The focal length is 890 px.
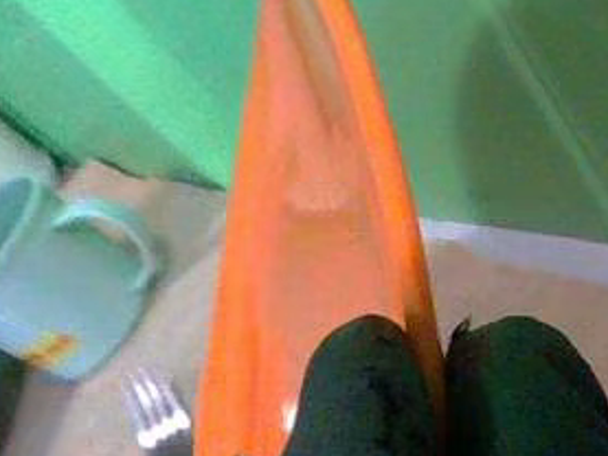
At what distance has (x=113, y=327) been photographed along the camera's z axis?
17.46 inches

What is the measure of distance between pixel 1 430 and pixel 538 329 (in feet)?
1.437

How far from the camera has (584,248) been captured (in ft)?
0.982

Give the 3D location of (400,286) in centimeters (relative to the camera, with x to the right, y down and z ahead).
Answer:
(1.1, 0.6, 9.7)

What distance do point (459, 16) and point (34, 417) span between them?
322 mm

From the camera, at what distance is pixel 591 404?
2.95 inches

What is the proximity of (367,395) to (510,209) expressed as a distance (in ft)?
0.812

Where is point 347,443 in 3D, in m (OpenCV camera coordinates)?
(0.004, 0.017, 0.070)

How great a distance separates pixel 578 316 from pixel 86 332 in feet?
0.832

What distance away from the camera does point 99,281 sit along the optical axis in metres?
0.445

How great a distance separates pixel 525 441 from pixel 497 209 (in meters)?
0.256

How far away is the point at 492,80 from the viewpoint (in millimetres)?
259

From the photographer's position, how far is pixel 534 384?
75 mm

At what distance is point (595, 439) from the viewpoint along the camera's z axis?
0.069 m

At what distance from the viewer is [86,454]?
1.337 feet

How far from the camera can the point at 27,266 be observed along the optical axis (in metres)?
0.417

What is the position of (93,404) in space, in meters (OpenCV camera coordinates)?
(-0.101, 0.086, 0.430)

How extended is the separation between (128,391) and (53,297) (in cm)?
5.7
